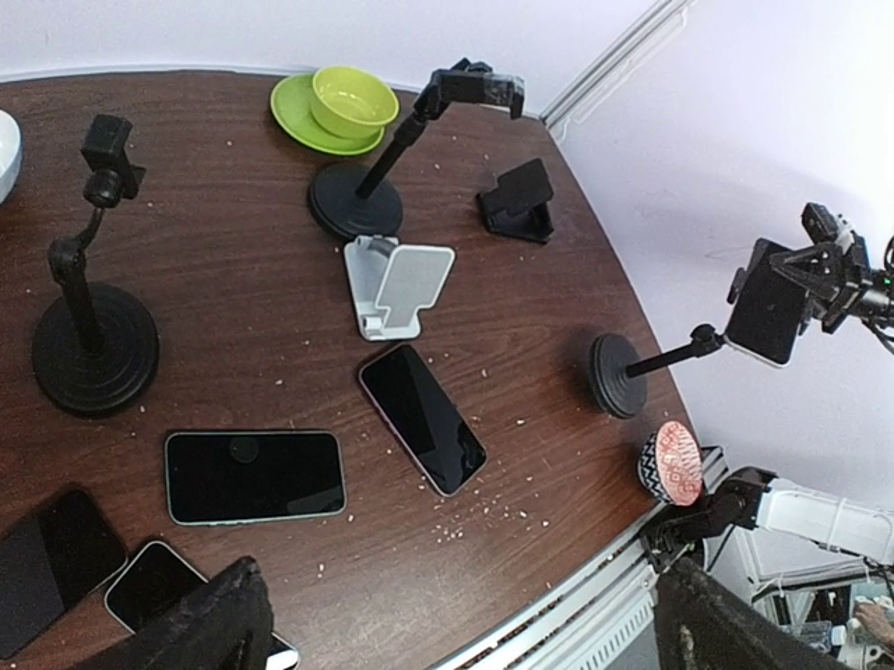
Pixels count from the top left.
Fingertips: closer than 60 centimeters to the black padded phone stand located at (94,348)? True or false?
True
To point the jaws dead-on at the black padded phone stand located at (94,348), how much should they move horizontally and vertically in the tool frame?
28.0 centimeters to the left / 3.0 centimeters down
